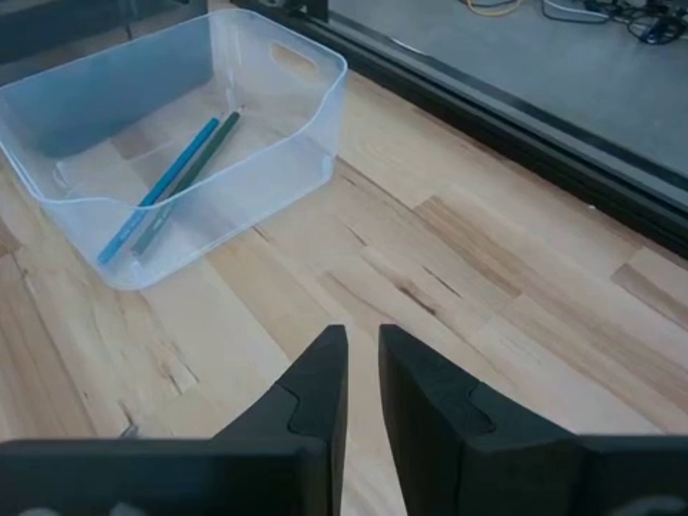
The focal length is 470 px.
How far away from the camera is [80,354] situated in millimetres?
246

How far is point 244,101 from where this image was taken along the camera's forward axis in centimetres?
40.1

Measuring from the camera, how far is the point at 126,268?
26.7cm

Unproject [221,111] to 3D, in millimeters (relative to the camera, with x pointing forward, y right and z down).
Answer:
(400, -107, -128)

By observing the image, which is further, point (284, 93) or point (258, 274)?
point (284, 93)

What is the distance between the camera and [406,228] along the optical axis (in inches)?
12.27

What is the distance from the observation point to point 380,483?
20.7cm

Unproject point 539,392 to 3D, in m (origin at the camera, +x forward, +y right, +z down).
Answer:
(0.237, 0.097, 0.067)

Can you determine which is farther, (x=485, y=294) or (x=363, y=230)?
(x=363, y=230)

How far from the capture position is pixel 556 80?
2.143 meters

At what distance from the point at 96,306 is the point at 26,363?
1.84 inches

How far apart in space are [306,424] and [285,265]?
0.230m

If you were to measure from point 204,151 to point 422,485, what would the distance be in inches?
12.65

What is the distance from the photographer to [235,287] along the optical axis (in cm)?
27.8

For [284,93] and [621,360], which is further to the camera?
[284,93]

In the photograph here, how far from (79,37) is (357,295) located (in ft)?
1.492

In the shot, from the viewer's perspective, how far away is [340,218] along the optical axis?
0.318 metres
